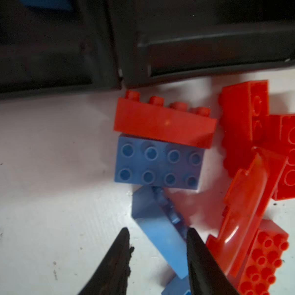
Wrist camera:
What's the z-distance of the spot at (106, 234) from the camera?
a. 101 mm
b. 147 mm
b
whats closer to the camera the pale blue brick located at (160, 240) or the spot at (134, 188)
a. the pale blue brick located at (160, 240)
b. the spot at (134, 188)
a
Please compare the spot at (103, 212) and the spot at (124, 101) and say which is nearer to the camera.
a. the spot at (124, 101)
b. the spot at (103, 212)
a
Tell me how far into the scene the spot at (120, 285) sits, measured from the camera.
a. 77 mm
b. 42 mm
a
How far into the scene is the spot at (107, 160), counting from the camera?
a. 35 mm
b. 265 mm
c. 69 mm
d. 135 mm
d
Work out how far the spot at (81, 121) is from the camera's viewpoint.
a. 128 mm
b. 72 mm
a
